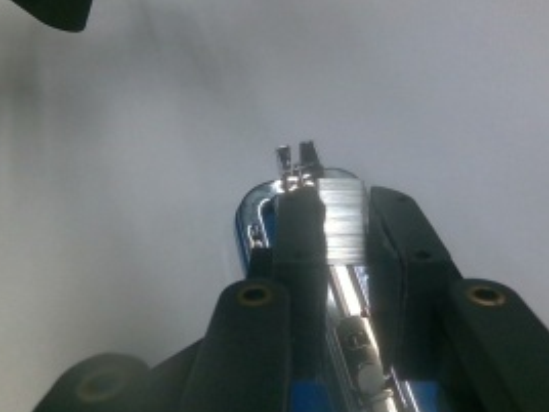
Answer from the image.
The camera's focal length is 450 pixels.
Estimate how far from the lens the surface at column 455, row 5 is. Answer in centimetres.
=> I'd estimate 26.8 cm.
Estimate how far from the lens the surface at column 291, row 93 is. Answer in centimetres.
=> I'd estimate 23.7 cm.
Estimate how far from the lens the surface at column 119, row 265 is. Answer in centimetres.
=> I'd estimate 19.1 cm.
Estimate how far from the lens the surface at column 78, row 255 is. Answer in centimetres.
=> I'd estimate 19.5 cm.
Estimate how far from the lens the surface at column 140, row 279 is. Answer in centimetres.
=> I'd estimate 18.6 cm.
Estimate how far from the lens the surface at column 15, row 331 is. Answer in centimetres.
=> I'd estimate 17.9 cm.
